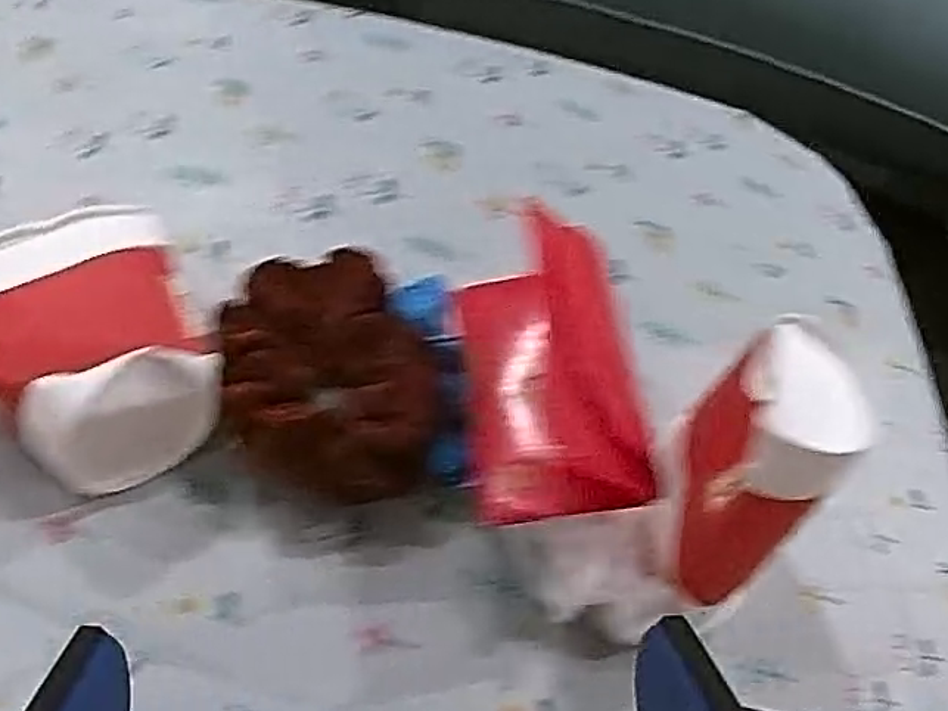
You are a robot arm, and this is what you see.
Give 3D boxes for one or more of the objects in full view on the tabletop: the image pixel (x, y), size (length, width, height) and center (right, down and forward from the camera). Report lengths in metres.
red and white paper cup: [788, 421], [0.059, 0.041, 0.083], [0.079, 0.040, 0.262] m
red plastic packet: [558, 421], [0.085, 0.042, 0.071], [0.016, 0.013, 0.269] m
brown scrunchie: [328, 391], [0.079, 0.059, 0.033], [-0.047, 0.009, 0.274] m

